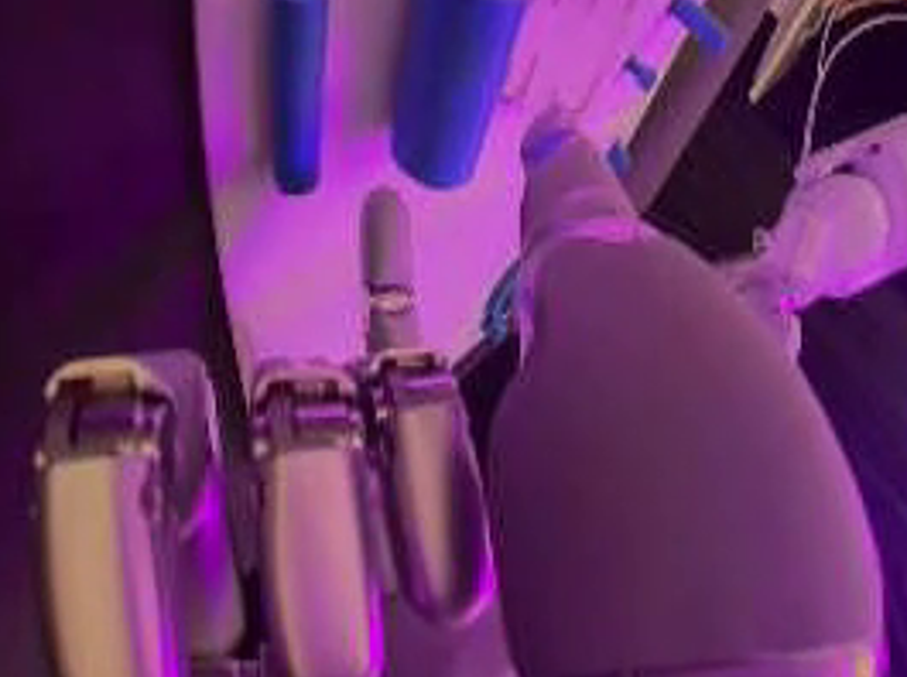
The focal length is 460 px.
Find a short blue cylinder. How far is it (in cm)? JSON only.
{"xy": [470, 5], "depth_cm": 11.1}
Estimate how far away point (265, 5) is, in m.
0.09
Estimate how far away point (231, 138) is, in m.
0.11
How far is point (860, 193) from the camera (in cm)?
33.6
